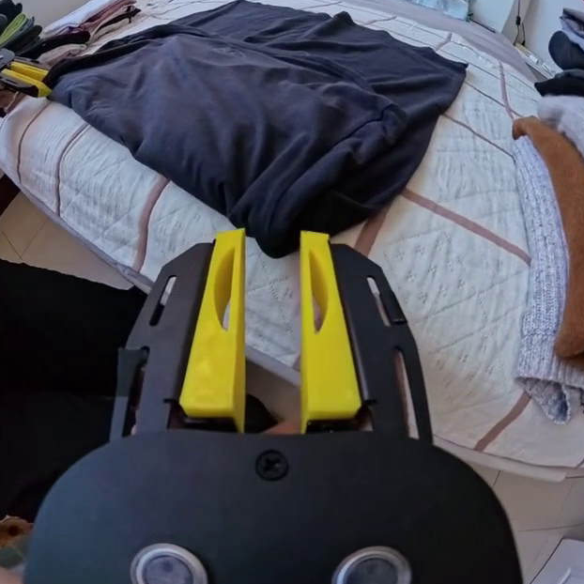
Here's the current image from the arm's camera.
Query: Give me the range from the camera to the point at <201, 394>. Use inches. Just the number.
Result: 2.5
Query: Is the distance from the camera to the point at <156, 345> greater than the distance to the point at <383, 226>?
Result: nope
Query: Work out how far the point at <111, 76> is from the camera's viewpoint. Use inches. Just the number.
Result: 9.2
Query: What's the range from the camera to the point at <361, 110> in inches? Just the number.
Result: 8.7
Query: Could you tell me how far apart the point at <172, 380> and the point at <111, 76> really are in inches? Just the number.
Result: 16.8
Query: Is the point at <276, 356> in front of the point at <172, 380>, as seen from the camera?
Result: nope
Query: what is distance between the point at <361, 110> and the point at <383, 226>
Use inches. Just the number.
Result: 5.4
